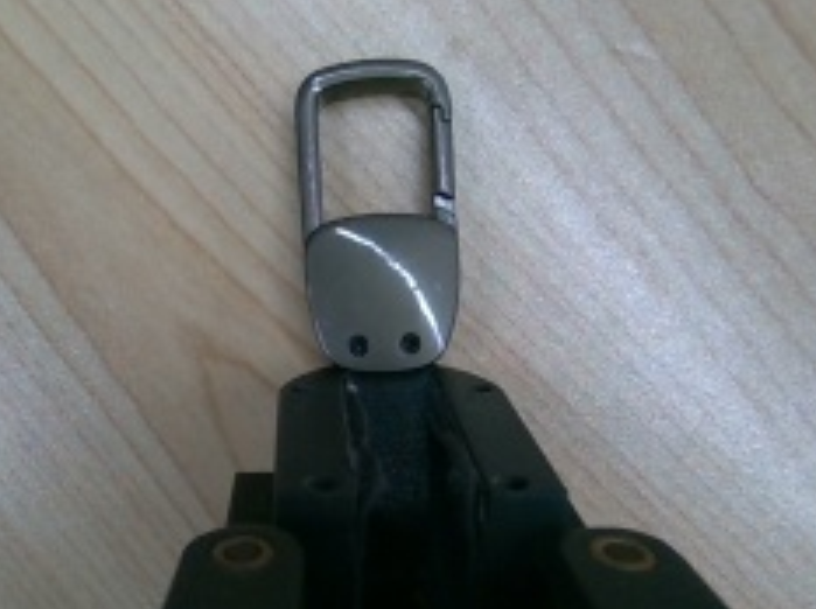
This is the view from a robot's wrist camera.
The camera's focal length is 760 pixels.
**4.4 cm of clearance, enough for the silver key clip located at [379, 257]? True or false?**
True

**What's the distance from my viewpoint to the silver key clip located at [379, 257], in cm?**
8.5 cm.

